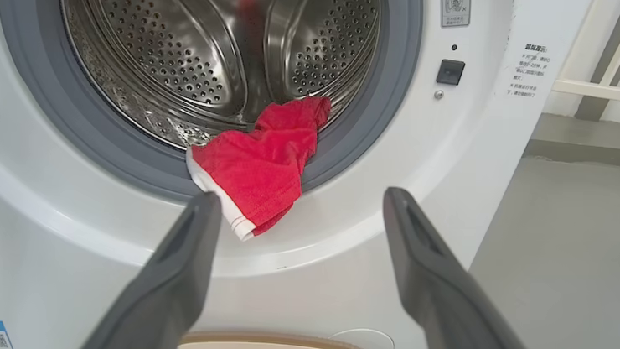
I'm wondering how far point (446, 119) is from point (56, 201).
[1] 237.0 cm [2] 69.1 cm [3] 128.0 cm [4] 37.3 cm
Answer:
[4]
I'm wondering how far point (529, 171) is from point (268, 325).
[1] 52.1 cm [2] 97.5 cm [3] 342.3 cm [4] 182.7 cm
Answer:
[2]
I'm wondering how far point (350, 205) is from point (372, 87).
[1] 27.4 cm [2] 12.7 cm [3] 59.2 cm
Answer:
[2]
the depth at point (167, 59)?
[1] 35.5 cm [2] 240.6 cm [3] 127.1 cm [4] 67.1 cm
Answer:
[4]
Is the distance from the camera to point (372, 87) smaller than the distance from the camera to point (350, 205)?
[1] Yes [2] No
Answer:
[1]
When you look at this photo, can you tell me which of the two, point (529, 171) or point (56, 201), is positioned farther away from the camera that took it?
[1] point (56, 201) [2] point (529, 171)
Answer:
[2]
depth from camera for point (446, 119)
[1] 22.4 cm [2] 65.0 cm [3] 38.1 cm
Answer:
[3]
